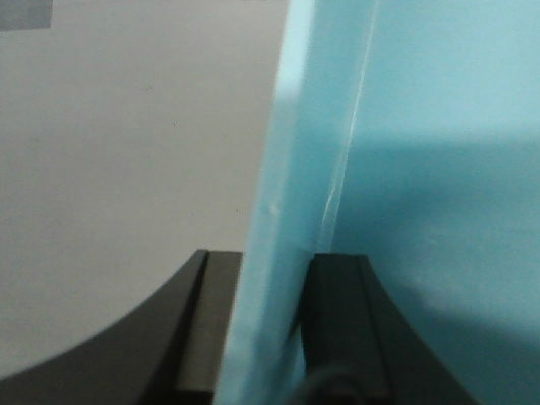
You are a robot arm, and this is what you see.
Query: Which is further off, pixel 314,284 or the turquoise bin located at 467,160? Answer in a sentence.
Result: Checking pixel 314,284 against the turquoise bin located at 467,160, the farther from the camera turns out to be the turquoise bin located at 467,160.
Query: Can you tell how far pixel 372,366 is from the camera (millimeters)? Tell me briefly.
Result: In camera coordinates, pixel 372,366 has a depth of 76 millimeters.
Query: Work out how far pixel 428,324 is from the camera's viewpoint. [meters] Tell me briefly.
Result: Along the camera's viewing axis, pixel 428,324 is 0.147 meters out.
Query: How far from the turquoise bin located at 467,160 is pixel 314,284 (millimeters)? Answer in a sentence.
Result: The distance from pixel 314,284 to the turquoise bin located at 467,160 is 68 millimeters.
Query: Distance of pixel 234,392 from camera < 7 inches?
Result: yes
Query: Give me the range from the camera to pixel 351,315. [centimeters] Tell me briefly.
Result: The depth of pixel 351,315 is 8.9 centimeters.
